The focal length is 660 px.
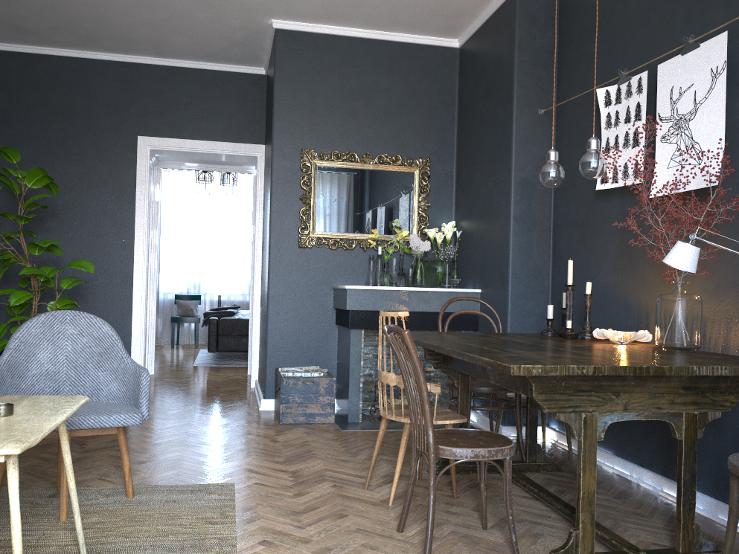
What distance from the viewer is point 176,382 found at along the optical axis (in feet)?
20.8

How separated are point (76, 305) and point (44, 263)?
1.32 m

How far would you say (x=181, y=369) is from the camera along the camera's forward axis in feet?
24.2

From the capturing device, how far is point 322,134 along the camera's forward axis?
519cm

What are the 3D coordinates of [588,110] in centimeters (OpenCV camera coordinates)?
(132, -101, 401)

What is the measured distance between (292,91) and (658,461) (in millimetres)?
3640

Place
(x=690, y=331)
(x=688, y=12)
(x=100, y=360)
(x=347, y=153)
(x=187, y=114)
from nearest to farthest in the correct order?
(x=690, y=331)
(x=100, y=360)
(x=688, y=12)
(x=347, y=153)
(x=187, y=114)

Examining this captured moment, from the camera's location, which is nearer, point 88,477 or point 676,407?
point 676,407

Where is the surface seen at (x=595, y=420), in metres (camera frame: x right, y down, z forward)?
(0.77, 0.49, 2.25)

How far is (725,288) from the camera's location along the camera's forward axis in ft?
9.34

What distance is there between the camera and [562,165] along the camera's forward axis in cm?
429

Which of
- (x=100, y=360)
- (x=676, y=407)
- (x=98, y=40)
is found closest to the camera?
(x=676, y=407)

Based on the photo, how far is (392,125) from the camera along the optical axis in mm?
5312

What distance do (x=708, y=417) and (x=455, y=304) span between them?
2512mm

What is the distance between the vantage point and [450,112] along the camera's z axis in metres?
5.42

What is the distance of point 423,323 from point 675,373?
2.69m

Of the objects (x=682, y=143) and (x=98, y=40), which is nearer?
(x=682, y=143)

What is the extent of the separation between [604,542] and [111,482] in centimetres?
219

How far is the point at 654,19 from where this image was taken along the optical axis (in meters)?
3.41

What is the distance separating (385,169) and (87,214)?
8.97 feet

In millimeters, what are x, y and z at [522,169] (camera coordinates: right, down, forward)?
(1002, -704, 4354)

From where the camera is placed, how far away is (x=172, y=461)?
3487mm

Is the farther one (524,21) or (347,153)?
(347,153)
